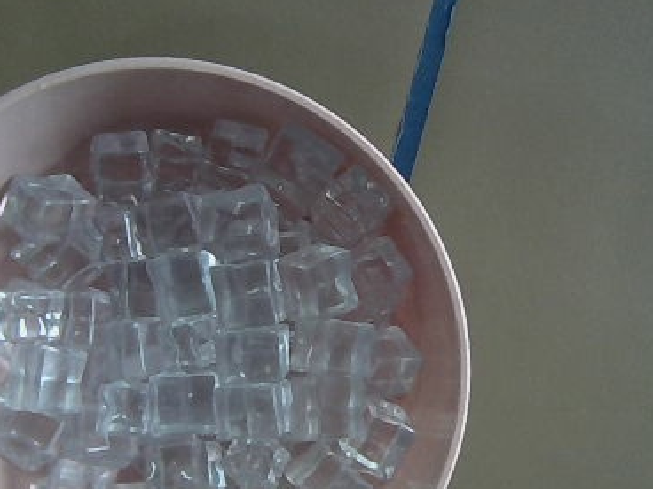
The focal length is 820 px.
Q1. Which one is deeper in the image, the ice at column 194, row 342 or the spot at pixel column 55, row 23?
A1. The spot at pixel column 55, row 23 is more distant.

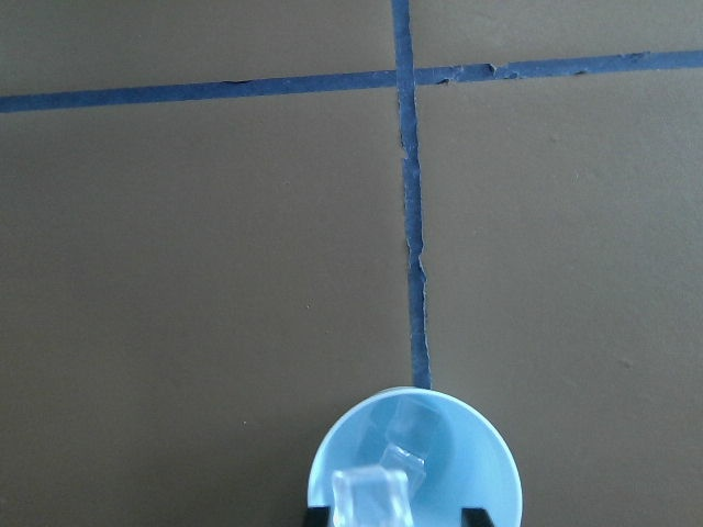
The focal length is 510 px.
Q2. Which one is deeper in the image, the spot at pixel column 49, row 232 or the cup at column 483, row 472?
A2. The spot at pixel column 49, row 232 is more distant.

